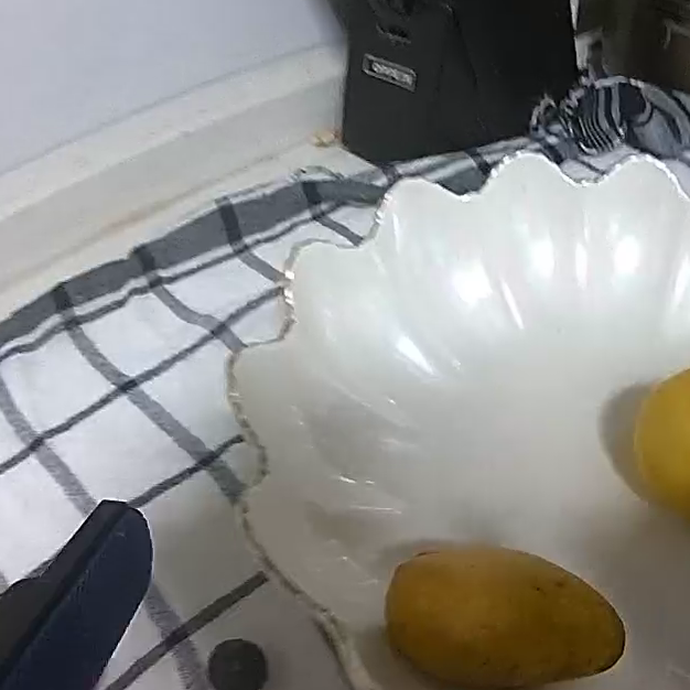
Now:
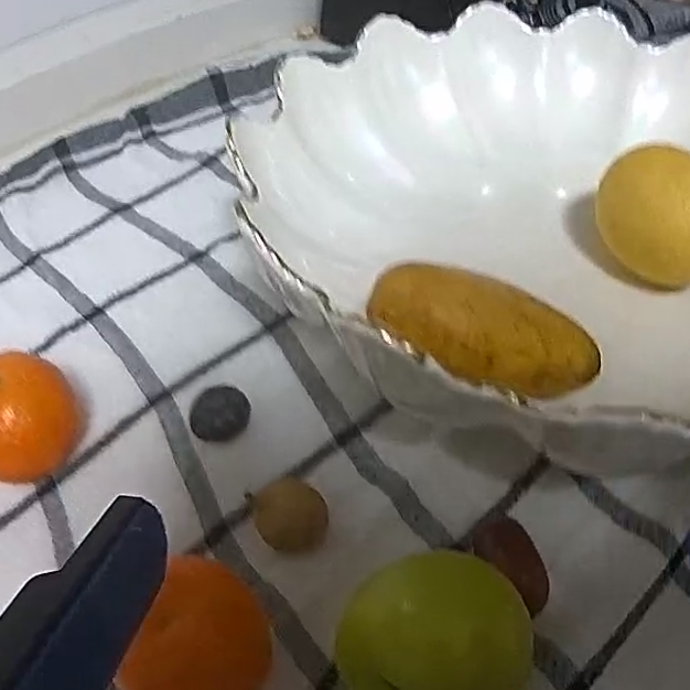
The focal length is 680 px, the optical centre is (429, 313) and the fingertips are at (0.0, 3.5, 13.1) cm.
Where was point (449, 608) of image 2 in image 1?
out of view
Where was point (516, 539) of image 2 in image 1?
out of view
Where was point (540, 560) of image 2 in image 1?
out of view
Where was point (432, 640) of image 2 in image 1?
out of view
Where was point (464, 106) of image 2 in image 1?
[498, 283]
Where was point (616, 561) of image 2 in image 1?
out of view
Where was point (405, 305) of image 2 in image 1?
[423, 624]
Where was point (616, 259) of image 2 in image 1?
[651, 492]
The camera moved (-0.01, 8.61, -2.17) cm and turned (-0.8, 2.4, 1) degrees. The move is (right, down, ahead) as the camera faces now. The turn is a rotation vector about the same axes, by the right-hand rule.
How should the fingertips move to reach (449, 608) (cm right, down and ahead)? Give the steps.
Match in image 1: out of view, so can't triangulate
Estimated depth ≈ 14.4 cm
Right of the camera ≈ 0.5 cm
Down from the camera ≈ 6.7 cm
From the fingertips = (right, down, depth) − fingertips = (0.5, 6.7, 14.4) − (0.0, 3.5, 13.1) = (0.5, 3.2, 1.3) cm
Would closing now pinch that exact spot? no
